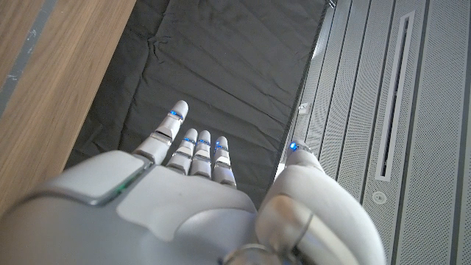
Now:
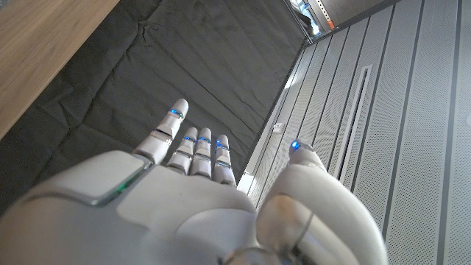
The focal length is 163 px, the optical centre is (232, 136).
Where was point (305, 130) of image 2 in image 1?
[336, 106]
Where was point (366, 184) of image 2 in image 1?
[425, 158]
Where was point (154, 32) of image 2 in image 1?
[164, 46]
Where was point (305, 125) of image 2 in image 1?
[336, 100]
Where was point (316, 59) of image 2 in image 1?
[338, 23]
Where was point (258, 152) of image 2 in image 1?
hidden
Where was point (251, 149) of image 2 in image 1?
[281, 142]
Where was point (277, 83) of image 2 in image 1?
[300, 64]
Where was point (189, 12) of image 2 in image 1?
[195, 14]
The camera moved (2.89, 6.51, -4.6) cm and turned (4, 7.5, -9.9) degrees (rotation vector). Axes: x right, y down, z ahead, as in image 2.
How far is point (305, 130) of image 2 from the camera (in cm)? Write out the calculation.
Same point in image 1: (336, 106)
Lens distortion: small
With the camera's turn undone = (336, 106) rotated by (-4, -7.5, 9.9) degrees = (310, 134)
Parallax in x = 310 − 305 = 5 px, too small to triangulate
Depth ≈ 176.8 cm
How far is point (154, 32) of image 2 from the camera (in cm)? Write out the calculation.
Same point in image 1: (164, 46)
Lens distortion: small, but non-square pixels can throw off triangulation
Depth ≈ 65.7 cm
